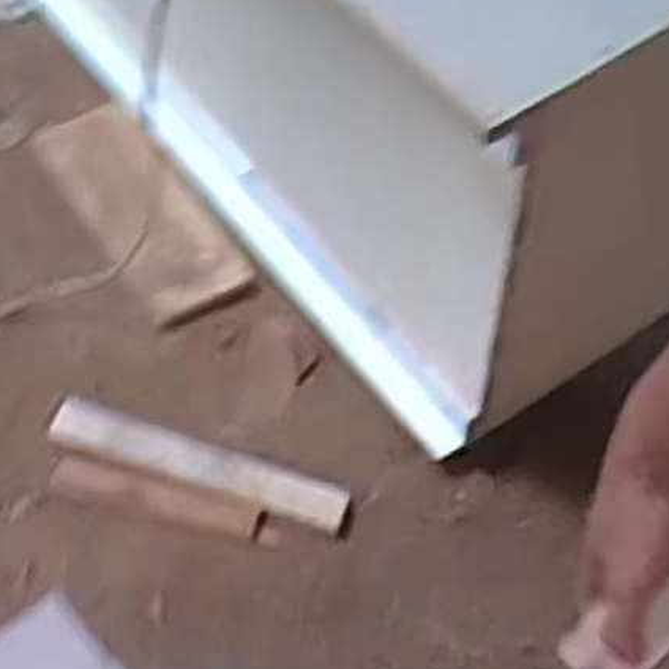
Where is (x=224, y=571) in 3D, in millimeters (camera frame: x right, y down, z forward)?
(-131, 282, 1455)

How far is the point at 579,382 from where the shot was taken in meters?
1.56

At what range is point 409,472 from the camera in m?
1.53

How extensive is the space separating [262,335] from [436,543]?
357 mm

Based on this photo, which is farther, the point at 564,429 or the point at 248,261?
the point at 248,261

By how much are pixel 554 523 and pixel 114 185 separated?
0.77 m

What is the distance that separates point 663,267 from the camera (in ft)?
4.97

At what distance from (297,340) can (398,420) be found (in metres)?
0.18

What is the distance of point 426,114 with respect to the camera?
1.23m

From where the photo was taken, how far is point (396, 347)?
154.0 centimetres

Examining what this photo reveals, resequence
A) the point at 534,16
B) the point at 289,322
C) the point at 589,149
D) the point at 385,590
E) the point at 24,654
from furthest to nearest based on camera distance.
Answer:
the point at 289,322 → the point at 385,590 → the point at 589,149 → the point at 534,16 → the point at 24,654

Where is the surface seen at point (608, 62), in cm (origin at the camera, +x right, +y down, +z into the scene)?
(23.5, -23.6, 109.0)

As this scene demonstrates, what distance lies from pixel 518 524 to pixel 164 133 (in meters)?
0.80

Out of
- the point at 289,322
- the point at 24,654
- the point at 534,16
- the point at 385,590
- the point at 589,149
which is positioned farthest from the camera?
the point at 289,322

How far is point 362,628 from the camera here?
144.0 cm

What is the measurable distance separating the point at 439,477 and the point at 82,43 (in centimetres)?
96.9

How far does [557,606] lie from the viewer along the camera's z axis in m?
1.45

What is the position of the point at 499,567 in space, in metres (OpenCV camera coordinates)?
(0.193, 0.276, 1.485)

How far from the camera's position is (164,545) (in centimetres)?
146.5

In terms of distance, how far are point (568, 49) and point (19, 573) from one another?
33.30 inches

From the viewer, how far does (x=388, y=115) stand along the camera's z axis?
1.23 meters

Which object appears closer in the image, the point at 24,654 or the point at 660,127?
the point at 24,654

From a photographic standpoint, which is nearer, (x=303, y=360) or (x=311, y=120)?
(x=311, y=120)
